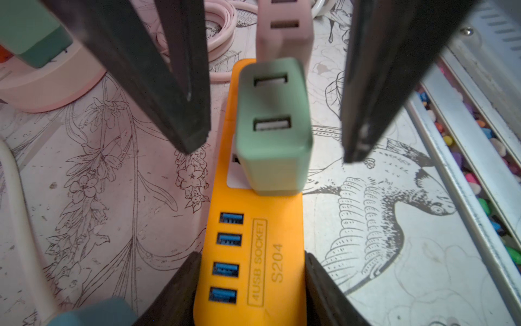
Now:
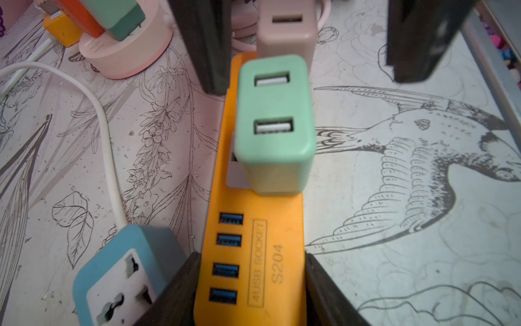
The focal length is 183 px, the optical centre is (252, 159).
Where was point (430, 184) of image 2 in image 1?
[382, 224]
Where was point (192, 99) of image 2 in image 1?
[135, 139]
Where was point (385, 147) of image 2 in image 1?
[340, 189]
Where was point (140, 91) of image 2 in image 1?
[66, 129]
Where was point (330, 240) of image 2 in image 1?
hidden
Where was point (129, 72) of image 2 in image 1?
[51, 106]
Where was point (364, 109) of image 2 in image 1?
[318, 149]
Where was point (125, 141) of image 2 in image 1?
[44, 196]
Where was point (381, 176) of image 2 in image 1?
[339, 220]
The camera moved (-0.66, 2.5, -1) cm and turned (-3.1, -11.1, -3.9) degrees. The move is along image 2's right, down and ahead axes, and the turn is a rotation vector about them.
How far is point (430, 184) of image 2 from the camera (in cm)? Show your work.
Match in image 1: (382, 224)
Lens distortion: small
With the camera's turn undone = (382, 224) rotated by (3.1, 11.1, 3.9) degrees = (435, 235)
Disparity in y = 235 − 184 = 51 px
Pixels from centre = 235 − 159 = 76 px
Depth = (focal length × move down − pixels from centre × move ahead) ÷ disparity = (183 × 2.5 − 76 × (-1)) ÷ 51 = (457.5 − (-76)) ÷ 51 = 533.5 ÷ 51 = 10.5 cm
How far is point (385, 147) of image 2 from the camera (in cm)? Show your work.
Match in image 1: (340, 189)
Lens distortion: small
With the camera's turn undone = (340, 189) rotated by (3.1, 11.1, 3.9) degrees = (385, 190)
Disparity in y = 190 − 147 = 43 px
Pixels from centre = 190 − 159 = 31 px
Depth = (focal length × move down − pixels from centre × move ahead) ÷ disparity = (183 × 2.5 − 31 × (-1)) ÷ 43 = (457.5 − (-31)) ÷ 43 = 488.5 ÷ 43 = 11.4 cm
